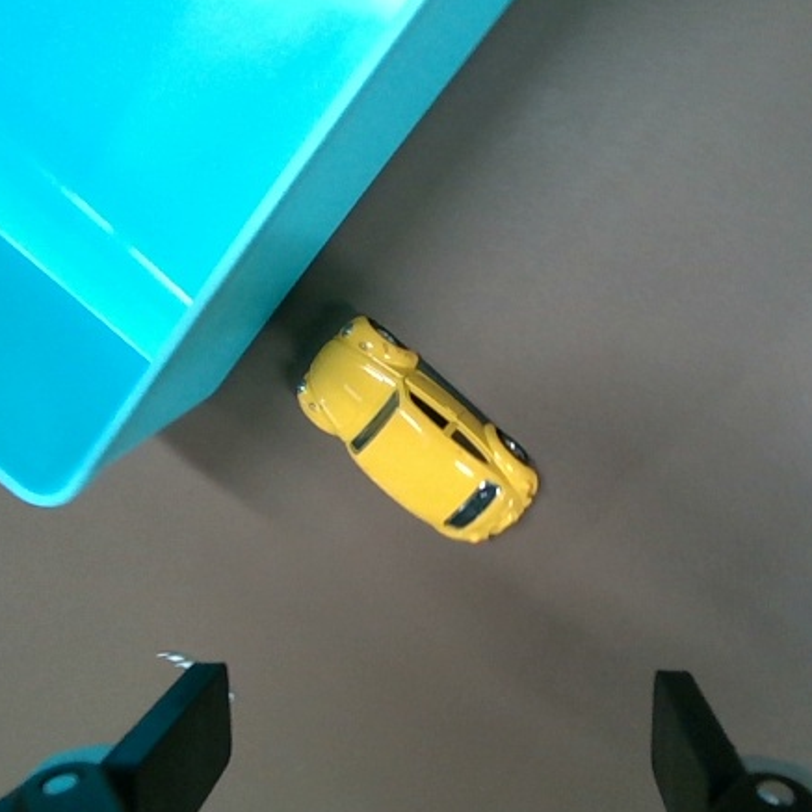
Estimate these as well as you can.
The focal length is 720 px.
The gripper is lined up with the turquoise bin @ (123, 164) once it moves 13.9 cm left and 16.2 cm up.
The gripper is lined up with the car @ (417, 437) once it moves 1.7 cm left and 5.2 cm up.
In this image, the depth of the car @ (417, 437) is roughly 27.8 cm.
